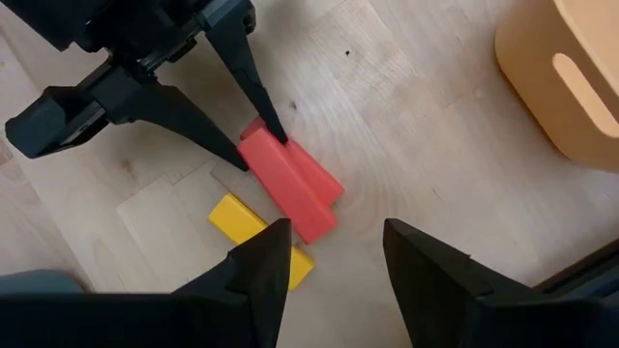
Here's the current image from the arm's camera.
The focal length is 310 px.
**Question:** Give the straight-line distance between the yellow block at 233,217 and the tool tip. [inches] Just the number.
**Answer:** 4.4

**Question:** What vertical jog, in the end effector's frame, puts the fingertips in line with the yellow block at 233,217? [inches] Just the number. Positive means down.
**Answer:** 1.6

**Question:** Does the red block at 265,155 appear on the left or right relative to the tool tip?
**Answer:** left

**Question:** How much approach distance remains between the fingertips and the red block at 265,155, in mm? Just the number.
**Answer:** 87

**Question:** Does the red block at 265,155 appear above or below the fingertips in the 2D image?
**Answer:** above

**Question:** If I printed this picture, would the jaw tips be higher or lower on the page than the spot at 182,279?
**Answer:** higher

